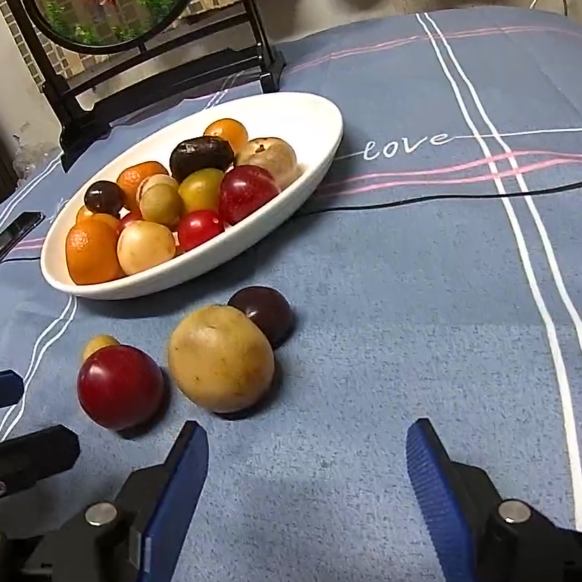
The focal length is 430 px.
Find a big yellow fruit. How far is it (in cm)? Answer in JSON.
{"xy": [220, 360], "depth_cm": 16.1}
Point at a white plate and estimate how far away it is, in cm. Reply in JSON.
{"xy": [306, 120], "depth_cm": 32.1}
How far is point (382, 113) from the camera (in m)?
0.331
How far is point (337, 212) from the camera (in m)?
0.252
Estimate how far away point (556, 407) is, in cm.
13.6
